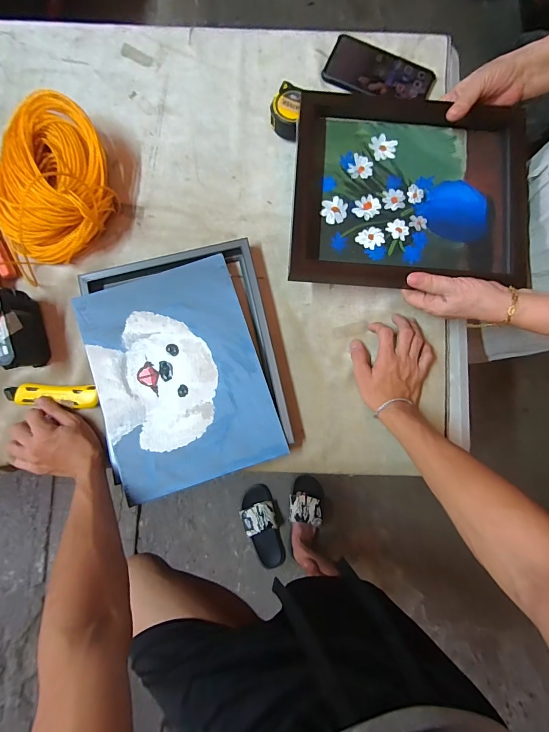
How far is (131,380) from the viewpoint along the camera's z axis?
1.603ft

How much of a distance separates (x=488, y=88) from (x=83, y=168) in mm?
558

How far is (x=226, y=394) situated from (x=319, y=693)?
15.17 inches

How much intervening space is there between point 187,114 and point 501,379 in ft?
4.10

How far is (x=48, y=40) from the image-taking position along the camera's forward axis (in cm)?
55.8

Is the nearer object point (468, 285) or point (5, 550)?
point (468, 285)

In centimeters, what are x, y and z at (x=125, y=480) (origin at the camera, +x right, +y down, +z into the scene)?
(-20.3, 15.5, 46.4)

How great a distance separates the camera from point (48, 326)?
527 millimetres

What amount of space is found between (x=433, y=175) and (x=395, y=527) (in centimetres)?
111.5

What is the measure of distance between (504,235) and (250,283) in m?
0.35

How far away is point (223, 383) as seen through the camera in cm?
49.2

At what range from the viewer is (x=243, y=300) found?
540 millimetres

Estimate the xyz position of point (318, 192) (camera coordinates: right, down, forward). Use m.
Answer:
(0.060, -0.241, 0.488)

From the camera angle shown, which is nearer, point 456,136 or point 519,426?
point 456,136

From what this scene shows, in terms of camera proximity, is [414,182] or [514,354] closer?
[414,182]

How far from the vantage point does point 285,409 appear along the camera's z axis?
49.1 centimetres

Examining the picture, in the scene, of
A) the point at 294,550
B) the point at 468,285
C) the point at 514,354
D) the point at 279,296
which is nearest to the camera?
the point at 468,285

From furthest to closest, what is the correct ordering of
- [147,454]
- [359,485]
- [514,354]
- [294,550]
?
[359,485]
[294,550]
[514,354]
[147,454]

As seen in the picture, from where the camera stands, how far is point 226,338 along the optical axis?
1.644ft

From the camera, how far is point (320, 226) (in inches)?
19.15

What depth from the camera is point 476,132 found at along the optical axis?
513 millimetres

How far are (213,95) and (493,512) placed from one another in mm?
682

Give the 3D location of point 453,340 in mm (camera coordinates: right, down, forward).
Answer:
(269, -38, 533)
